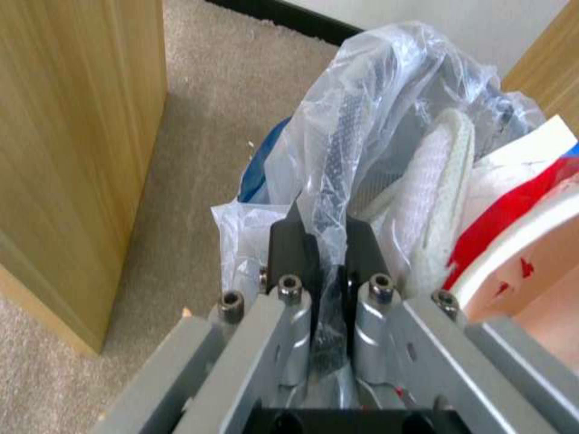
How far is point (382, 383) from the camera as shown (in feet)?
0.321

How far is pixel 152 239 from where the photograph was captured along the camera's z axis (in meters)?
0.462

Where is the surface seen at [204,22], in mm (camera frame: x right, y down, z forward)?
(-197, -346, 687)

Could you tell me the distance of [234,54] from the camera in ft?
2.203

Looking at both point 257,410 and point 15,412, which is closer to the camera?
point 257,410

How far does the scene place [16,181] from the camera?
19.9cm

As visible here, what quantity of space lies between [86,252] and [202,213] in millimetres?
206

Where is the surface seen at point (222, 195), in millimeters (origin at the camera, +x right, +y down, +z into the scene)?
(-118, -31, 525)

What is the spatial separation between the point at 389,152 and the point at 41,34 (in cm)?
25.5

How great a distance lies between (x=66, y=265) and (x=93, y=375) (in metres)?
0.163

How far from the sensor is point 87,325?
33.6cm

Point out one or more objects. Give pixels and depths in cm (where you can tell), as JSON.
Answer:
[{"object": "red-and-white wrapper", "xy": [512, 210]}, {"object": "white slipper", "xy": [440, 199]}, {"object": "trash bin", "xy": [386, 102], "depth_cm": 14.4}, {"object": "desk leg", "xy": [78, 150], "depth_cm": 27.6}]

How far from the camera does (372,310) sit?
0.298ft

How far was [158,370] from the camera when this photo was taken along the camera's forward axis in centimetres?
7.1

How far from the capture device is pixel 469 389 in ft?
0.207

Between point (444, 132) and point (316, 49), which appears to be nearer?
point (444, 132)

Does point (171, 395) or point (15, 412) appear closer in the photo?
point (171, 395)

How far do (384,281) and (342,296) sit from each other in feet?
0.058
